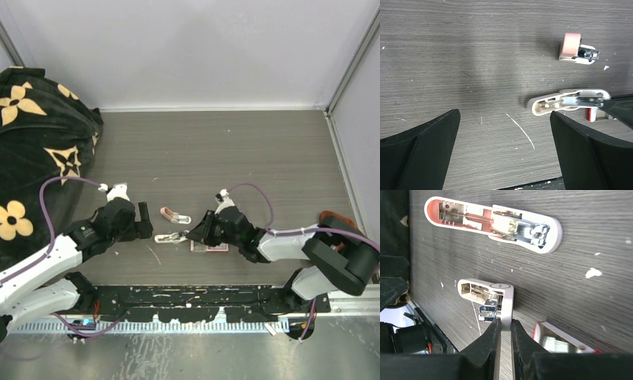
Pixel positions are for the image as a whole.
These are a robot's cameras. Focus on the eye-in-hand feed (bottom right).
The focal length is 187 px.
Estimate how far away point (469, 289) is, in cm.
22.5
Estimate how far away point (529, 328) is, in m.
0.181
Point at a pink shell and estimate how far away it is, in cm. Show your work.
Pixel: (492, 222)
Endpoints: (425, 203), (561, 239)
Size in the image = sqrt((561 - 425)^2 + (239 - 203)^2) = 141 px
Real size ≈ 11.0 cm
Distance = focal length * real size / size in the image = 187 * 11.0 / 141 = 14.6 cm
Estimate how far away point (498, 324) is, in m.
0.132
